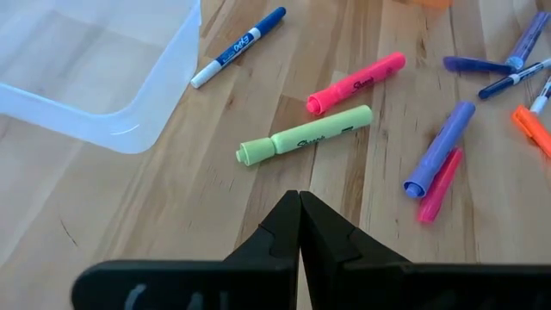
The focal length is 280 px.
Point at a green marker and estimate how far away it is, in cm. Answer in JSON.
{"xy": [256, 150], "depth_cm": 21.6}
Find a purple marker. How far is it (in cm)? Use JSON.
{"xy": [417, 182], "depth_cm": 22.4}
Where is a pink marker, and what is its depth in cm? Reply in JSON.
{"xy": [372, 74], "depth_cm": 26.8}
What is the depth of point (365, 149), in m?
0.25
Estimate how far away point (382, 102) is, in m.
0.27
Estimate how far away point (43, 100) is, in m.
0.15
